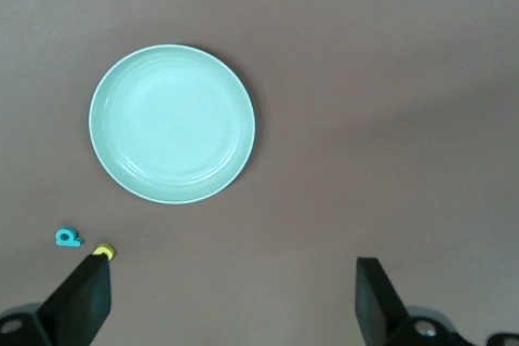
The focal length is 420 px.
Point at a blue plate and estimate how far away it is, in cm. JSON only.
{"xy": [171, 115], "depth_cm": 52.2}
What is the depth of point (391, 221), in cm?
56.9
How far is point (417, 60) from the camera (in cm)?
51.9
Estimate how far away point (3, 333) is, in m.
0.099
